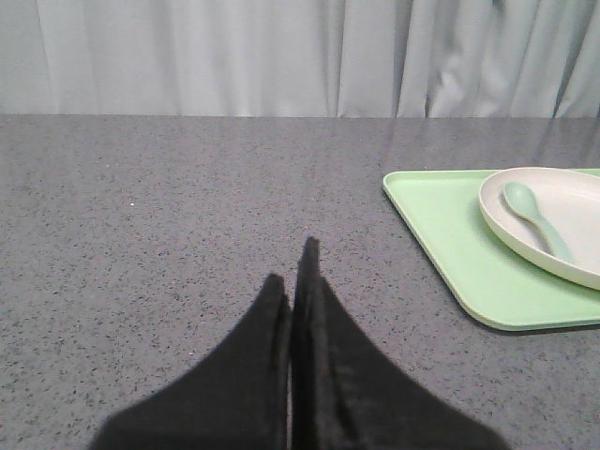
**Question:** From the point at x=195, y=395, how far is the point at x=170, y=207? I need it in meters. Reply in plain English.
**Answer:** Straight-line distance, the point at x=195, y=395 to the point at x=170, y=207: 0.453m.

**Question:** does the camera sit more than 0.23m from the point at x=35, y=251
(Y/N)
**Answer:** Y.

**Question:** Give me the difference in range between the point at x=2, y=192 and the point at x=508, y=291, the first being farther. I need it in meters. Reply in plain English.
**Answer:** Depth-wise, the point at x=2, y=192 exceeds the point at x=508, y=291 by 0.093m.

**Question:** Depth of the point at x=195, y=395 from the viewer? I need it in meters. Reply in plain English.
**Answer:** The distance from the camera to the point at x=195, y=395 is 0.063m.

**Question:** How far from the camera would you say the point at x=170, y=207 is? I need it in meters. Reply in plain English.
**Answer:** The camera is separated from the point at x=170, y=207 by 0.497m.

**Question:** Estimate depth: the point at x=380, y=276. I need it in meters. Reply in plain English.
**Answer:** The estimated depth of the point at x=380, y=276 from the camera is 0.418m.

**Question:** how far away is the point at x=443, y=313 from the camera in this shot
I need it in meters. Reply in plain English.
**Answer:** Relative to the camera, the point at x=443, y=313 sits at a depth of 0.381m.

